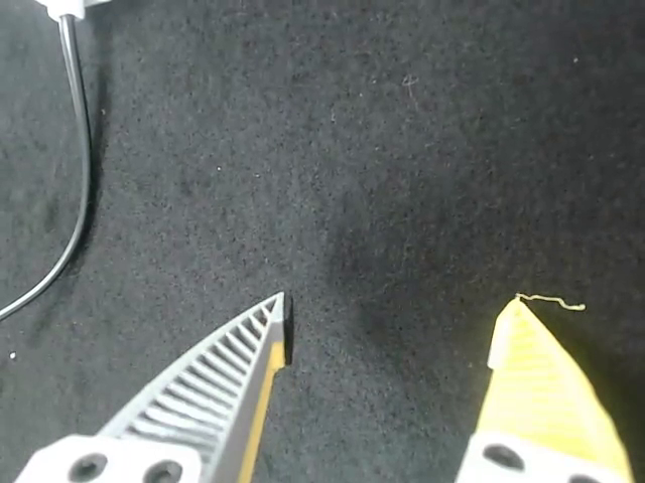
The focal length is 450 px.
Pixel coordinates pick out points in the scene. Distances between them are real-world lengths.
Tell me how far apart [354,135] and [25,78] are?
7.02 inches

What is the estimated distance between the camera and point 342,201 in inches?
6.24

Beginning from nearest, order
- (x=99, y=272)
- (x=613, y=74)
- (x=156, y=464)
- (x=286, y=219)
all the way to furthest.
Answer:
(x=156, y=464)
(x=613, y=74)
(x=286, y=219)
(x=99, y=272)

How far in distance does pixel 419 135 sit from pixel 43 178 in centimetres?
18.3

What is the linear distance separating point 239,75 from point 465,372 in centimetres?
13.5

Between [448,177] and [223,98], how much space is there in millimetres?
94

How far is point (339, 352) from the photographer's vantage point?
15.9 cm

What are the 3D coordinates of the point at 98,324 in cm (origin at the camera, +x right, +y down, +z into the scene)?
(-10.2, 3.7, 20.9)

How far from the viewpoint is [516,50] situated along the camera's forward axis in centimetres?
13.8

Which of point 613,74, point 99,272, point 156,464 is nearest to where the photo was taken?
point 156,464

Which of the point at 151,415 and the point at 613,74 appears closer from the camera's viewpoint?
the point at 151,415

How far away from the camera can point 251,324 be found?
0.391 ft

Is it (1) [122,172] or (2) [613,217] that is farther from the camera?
(1) [122,172]

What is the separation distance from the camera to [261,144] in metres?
0.173

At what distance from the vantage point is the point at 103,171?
0.672 ft

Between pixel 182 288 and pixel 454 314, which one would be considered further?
pixel 182 288

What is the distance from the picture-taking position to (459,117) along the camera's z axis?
146 mm

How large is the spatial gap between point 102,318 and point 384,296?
133mm

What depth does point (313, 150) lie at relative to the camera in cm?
16.3

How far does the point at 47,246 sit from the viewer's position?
0.722 ft

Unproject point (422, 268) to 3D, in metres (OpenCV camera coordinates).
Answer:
(0.033, 0.008, 0.149)

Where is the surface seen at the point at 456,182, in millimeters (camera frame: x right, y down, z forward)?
(43, -20, 145)
